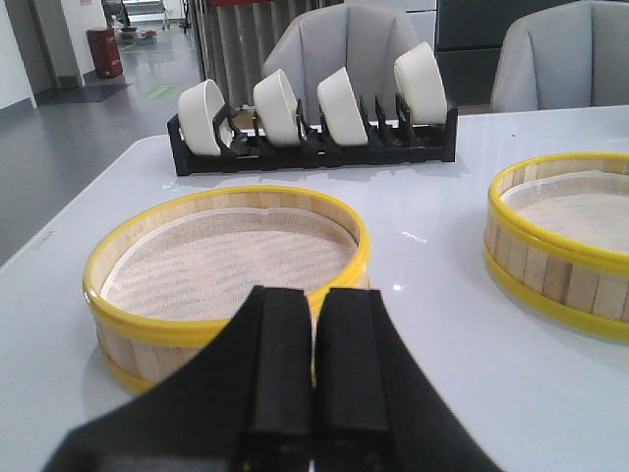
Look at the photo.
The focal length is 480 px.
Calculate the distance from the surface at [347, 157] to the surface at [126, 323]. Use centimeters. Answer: 44.0 centimeters
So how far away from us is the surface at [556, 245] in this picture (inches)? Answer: 13.8 inches
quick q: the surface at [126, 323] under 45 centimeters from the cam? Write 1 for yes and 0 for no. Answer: 1
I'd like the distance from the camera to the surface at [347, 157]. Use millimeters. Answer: 689 millimeters
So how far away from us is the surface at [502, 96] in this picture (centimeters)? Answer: 94.4 centimeters
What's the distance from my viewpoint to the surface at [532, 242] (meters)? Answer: 0.368 meters
